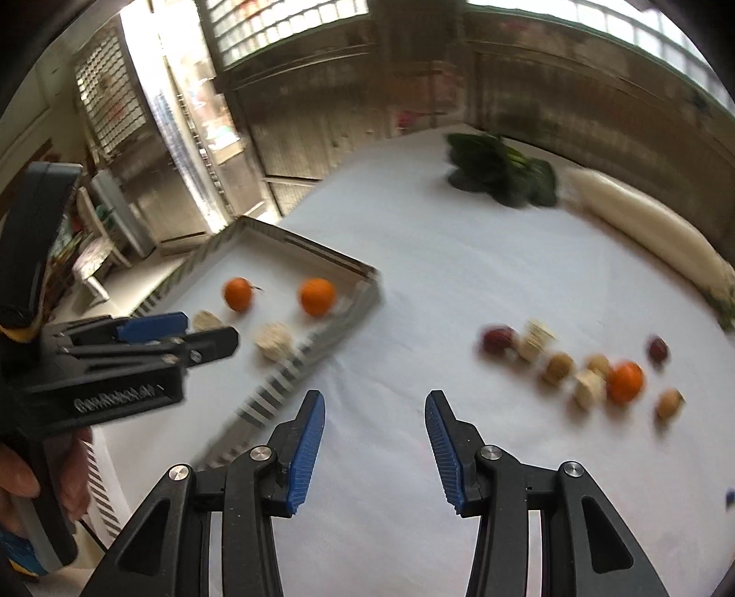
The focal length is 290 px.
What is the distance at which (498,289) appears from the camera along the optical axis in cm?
23.4

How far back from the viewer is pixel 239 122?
86.3 centimetres

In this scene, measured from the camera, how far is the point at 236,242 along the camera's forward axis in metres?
0.34

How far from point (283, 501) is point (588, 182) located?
1.382 feet

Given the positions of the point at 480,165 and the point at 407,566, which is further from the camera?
the point at 480,165

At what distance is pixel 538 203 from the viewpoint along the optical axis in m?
0.31

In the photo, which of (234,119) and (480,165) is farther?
(234,119)

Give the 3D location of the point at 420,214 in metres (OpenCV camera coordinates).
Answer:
(0.062, -0.100, 0.323)

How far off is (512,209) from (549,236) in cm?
6.2

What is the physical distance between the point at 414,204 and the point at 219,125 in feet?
6.08

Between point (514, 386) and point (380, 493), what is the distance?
116 millimetres

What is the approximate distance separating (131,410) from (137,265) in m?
2.90

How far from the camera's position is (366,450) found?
0.543 feet

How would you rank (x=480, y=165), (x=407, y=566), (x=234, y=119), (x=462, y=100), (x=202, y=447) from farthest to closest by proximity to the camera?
(x=234, y=119), (x=462, y=100), (x=480, y=165), (x=202, y=447), (x=407, y=566)

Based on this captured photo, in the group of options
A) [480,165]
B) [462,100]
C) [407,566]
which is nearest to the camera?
[407,566]

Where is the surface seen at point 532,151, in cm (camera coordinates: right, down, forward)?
(29.7, -27.8, 40.8)

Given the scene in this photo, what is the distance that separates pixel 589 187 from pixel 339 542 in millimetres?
445

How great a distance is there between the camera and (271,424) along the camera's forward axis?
0.18 metres

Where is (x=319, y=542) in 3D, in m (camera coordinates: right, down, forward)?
(-0.031, 0.150, 0.127)

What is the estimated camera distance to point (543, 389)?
16.9cm

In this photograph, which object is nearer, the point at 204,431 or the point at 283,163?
the point at 204,431

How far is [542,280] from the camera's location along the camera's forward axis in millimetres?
232

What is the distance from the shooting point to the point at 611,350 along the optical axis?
0.17 m
